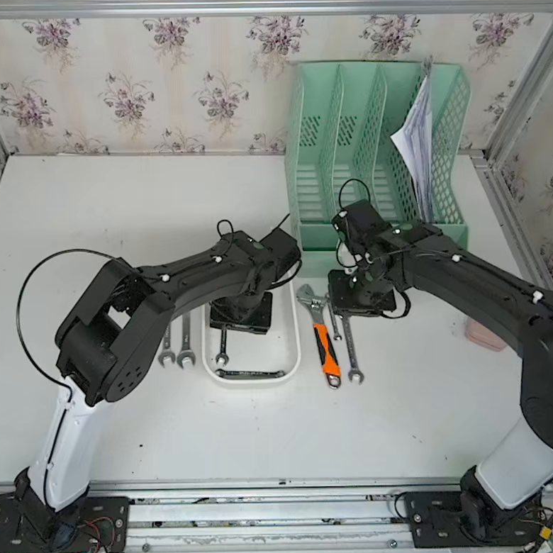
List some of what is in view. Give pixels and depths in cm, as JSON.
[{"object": "silver open end wrench", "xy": [355, 372], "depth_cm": 89.4}, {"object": "aluminium rail frame", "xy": [183, 537], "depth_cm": 74.1}, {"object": "white papers in organizer", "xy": [414, 136], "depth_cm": 88.3}]
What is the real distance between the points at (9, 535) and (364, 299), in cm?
61.2
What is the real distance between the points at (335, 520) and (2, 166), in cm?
100.0
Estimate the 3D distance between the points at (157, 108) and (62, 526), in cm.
81.7
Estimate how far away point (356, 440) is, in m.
0.828
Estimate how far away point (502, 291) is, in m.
0.528
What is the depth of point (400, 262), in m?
0.637
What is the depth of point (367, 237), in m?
0.719
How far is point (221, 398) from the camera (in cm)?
86.9
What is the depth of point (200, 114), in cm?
119.2
